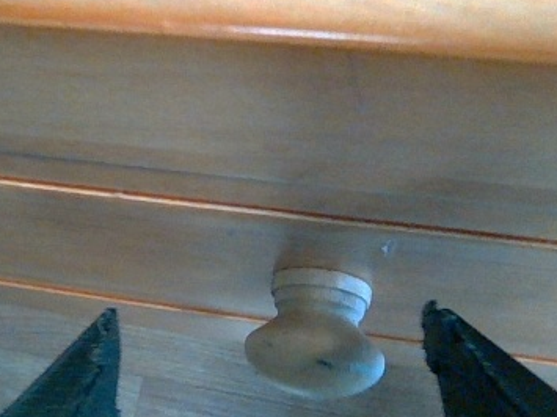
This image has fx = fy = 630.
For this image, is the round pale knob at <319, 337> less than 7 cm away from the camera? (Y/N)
N
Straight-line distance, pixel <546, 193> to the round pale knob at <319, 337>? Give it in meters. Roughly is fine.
around 0.04 m
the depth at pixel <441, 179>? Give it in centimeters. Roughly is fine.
around 8 cm
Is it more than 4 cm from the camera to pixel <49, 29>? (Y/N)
Y
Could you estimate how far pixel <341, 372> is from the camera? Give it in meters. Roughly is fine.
around 0.11 m
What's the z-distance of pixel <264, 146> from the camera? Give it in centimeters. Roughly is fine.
around 8 cm
